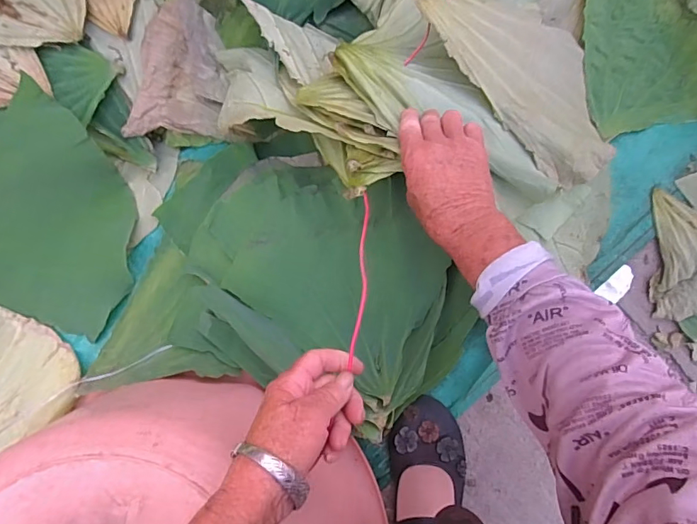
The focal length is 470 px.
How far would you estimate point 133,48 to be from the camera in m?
0.621

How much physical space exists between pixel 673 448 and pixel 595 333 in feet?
0.263

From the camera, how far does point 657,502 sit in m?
0.219

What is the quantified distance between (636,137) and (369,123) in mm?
374

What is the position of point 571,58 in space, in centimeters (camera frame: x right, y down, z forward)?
(28.6, -25.7, 58.9)

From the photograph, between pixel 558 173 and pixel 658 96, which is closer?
pixel 558 173

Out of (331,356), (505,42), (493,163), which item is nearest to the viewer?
(331,356)

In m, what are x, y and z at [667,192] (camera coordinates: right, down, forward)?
(0.405, -0.087, 0.566)

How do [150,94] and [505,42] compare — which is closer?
[505,42]

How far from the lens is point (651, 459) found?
0.243 metres

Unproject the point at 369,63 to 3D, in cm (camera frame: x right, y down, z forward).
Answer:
(2.4, -19.8, 48.2)

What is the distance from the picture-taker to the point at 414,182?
401mm

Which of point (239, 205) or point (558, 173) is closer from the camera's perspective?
point (558, 173)

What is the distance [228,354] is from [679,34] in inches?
27.16

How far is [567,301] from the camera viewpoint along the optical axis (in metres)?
0.320

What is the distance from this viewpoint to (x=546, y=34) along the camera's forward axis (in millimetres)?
578

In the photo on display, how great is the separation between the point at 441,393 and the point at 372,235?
0.209 m

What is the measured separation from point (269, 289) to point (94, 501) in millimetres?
258

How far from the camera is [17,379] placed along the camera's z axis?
61.5 cm

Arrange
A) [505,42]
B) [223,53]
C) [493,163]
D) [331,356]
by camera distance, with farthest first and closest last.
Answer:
[223,53], [505,42], [493,163], [331,356]

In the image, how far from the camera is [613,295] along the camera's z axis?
557 millimetres

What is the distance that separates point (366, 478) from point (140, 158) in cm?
48.7

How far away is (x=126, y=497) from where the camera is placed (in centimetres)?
40.5
